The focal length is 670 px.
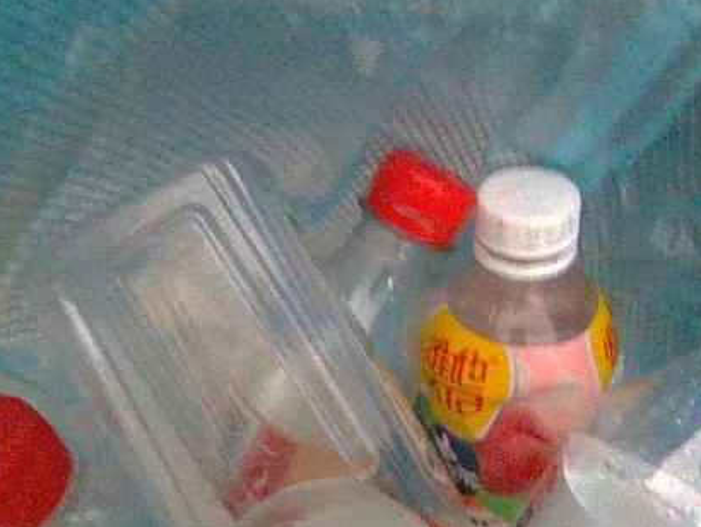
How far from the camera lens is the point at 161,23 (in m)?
0.14

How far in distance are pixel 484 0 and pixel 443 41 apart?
0.61 inches

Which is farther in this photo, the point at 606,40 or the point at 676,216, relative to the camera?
the point at 676,216

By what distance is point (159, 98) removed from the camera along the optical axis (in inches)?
6.29

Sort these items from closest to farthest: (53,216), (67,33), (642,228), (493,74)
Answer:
(67,33), (53,216), (493,74), (642,228)

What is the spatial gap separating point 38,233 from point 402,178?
0.10m

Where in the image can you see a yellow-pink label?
(520, 349)

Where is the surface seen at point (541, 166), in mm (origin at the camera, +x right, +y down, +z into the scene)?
(56, -28, 197)

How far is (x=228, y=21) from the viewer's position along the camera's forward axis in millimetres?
152

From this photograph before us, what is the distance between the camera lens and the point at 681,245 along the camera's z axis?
194mm

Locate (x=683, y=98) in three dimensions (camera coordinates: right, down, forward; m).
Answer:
(0.082, -0.040, 0.165)

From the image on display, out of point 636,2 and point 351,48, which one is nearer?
point 636,2

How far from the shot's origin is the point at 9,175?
0.460 feet

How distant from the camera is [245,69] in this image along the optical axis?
0.17 m

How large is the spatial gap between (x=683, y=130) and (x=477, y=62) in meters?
0.06

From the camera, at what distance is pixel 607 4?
153mm

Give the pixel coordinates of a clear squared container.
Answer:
(229, 349)

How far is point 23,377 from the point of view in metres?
0.16

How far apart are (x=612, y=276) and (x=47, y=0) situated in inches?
6.82

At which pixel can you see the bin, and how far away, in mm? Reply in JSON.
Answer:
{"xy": [76, 59], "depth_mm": 137}
